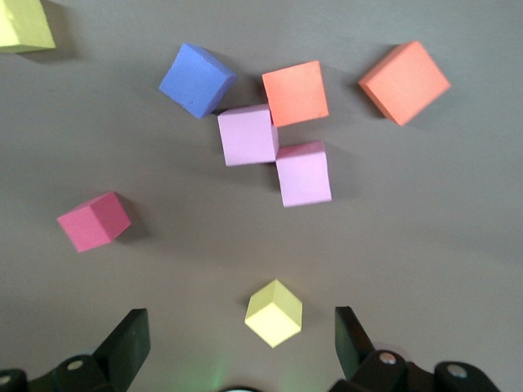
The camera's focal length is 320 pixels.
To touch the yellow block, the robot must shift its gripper 0.03 metres to the right, 0.14 metres down and 0.28 metres forward.
